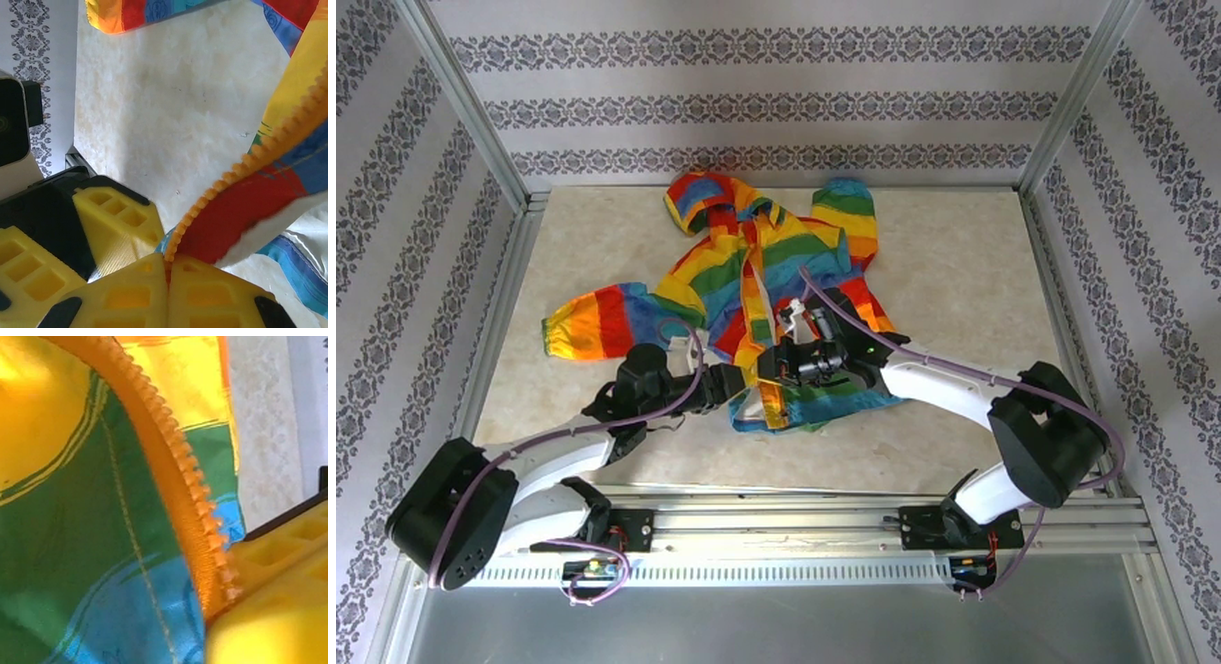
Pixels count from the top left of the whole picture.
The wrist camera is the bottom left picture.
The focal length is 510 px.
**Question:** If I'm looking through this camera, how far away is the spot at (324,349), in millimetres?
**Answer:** about 711 mm

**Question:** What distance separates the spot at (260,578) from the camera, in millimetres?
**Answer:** about 101 mm

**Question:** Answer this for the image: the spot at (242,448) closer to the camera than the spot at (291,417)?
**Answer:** yes

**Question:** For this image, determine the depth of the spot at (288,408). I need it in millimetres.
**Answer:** about 646 mm

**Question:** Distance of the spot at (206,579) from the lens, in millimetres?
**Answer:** about 93 mm

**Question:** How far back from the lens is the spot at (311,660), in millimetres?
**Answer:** about 86 mm

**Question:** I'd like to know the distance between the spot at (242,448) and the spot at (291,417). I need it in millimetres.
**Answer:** about 202 mm

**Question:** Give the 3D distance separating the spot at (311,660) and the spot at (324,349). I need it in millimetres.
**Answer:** about 698 mm

